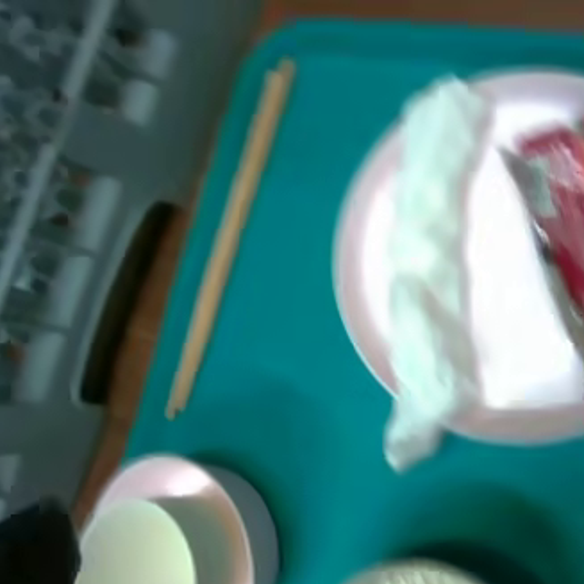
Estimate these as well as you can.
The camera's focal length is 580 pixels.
Input: If this photo were rotated 180 degrees, would the napkin at <434, 268> end up right of centre? Answer in JSON.
Output: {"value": "no"}
Input: If this photo were printed across a two-page spread, which page would the cup at <149, 563> be on, right or left? Answer in JSON.
Output: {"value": "left"}
